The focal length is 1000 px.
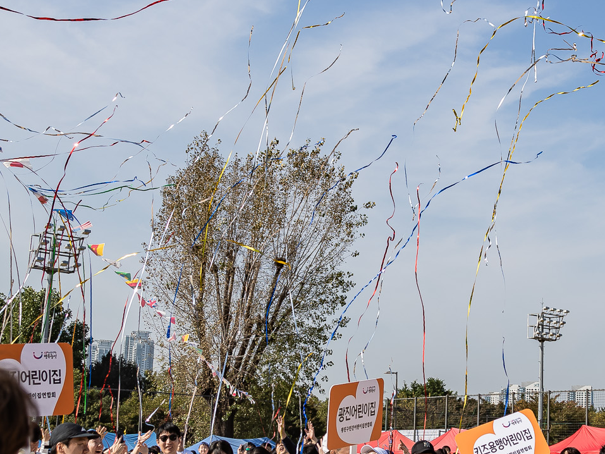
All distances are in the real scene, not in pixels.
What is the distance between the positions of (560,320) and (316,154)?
2073 cm

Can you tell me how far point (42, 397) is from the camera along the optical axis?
10.0 metres

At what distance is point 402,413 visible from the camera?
36.4 metres

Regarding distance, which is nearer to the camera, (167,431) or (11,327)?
(167,431)

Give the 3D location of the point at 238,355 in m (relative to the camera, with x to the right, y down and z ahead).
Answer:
(-1.57, 3.26, 26.02)

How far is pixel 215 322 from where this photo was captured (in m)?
26.4

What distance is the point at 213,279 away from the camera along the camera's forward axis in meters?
26.1

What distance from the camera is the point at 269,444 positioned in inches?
354

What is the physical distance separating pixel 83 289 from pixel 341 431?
19.5ft

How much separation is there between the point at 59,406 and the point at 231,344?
14.6 meters

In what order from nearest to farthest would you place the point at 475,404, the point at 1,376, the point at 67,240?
1. the point at 1,376
2. the point at 67,240
3. the point at 475,404

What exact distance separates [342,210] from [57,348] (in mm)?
16764

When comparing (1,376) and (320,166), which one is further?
(320,166)

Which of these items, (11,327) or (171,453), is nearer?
(171,453)

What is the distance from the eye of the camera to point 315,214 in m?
26.4

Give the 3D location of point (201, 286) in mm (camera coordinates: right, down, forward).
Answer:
(-2413, 1453, 25161)

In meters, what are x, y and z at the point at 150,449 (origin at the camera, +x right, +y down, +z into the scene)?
(-1.58, 2.34, 10.91)

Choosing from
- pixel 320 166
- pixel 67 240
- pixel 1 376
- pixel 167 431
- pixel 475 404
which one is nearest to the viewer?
pixel 1 376

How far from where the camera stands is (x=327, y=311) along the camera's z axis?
28.7 m

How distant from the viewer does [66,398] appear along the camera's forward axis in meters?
10.5

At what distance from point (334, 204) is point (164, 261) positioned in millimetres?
5127

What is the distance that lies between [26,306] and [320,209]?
15409mm

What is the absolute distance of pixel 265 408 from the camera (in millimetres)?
33005
